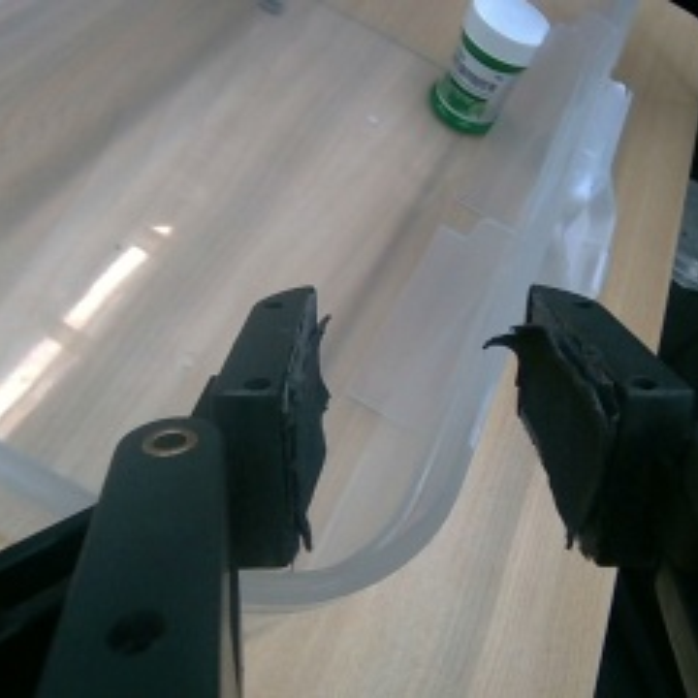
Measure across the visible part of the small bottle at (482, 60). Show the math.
Real span ≈ 3.0 cm
Edge pixels: (458, 48), (515, 77)
Span in pixels = √((515 − 458)² + (77 − 48)²) = 64 px
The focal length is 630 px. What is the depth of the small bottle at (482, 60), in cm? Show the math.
Distance = focal length × real span ÷ span in pixels = 630 × 3.0 ÷ 64 = 29.5 cm
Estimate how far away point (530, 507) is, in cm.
23.1
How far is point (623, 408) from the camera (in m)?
0.079
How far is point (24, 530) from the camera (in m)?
0.177
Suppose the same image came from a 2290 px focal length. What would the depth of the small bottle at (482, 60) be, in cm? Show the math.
Distance = focal length × real span ÷ span in pixels = 2290 × 3.0 ÷ 64 = 107.3 cm
